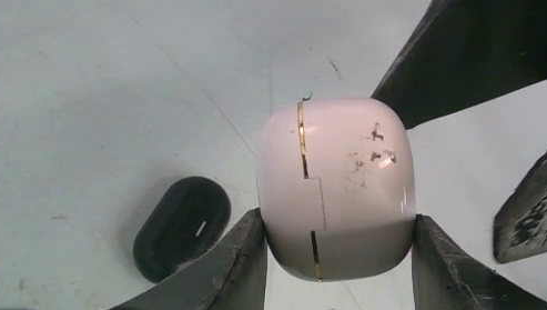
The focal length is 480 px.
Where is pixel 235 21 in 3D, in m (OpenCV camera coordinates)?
(-0.028, -0.104, 0.386)

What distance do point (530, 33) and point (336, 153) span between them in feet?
0.312

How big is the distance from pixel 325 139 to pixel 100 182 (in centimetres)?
19.9

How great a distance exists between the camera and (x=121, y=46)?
339mm

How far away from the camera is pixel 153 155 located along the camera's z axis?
1.017ft

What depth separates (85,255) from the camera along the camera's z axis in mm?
271

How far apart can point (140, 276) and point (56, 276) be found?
0.131 feet

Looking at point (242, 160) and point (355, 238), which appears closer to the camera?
point (355, 238)

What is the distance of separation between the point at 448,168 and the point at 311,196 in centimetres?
30.2

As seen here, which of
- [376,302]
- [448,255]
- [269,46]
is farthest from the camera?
[269,46]

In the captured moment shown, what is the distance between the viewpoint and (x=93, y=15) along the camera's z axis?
1.124 feet

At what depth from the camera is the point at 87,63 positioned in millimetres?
324

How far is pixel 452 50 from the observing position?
157 millimetres

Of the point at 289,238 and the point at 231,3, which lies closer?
the point at 289,238

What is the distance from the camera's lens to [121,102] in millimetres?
319

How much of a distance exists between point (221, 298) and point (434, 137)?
0.355 metres

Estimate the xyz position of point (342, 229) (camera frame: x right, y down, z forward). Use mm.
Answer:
(19, 20, 129)

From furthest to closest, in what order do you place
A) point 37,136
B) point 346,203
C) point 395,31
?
point 395,31
point 37,136
point 346,203

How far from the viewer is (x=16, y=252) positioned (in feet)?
0.857

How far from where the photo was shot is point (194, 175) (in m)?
0.313

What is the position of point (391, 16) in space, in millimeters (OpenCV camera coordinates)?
(117, -137, 462)

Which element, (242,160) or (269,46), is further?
(269,46)

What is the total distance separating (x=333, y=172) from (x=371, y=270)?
31 millimetres
